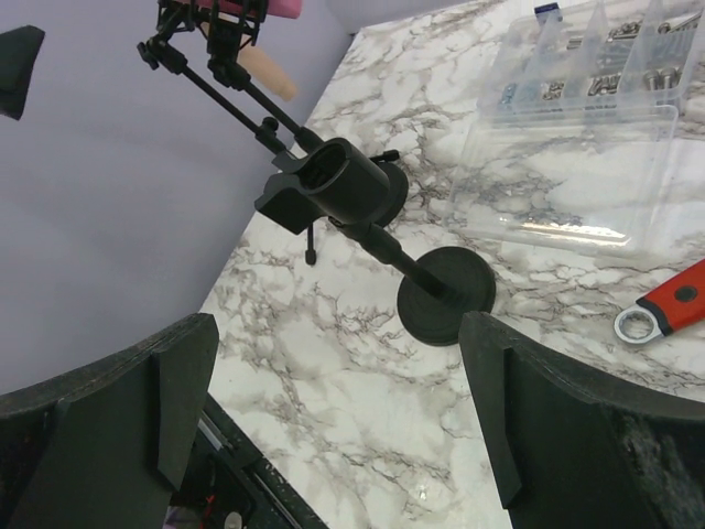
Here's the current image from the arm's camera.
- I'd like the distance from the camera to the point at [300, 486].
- 47.8 cm
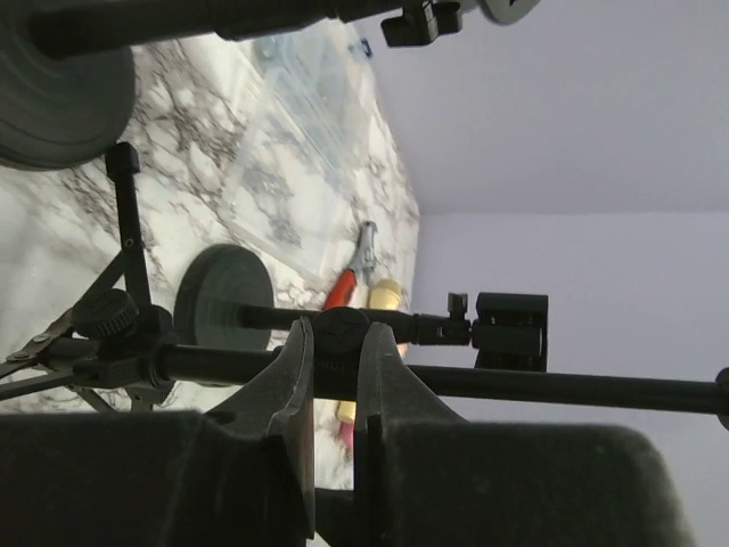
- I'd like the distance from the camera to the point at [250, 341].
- 35.4 cm
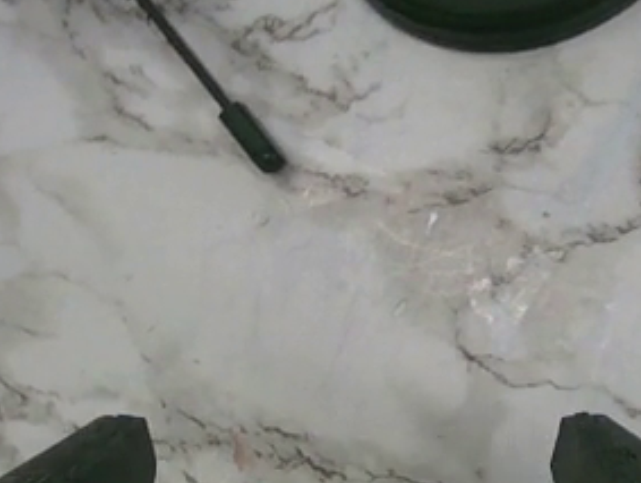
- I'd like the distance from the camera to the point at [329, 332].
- 24.8 cm
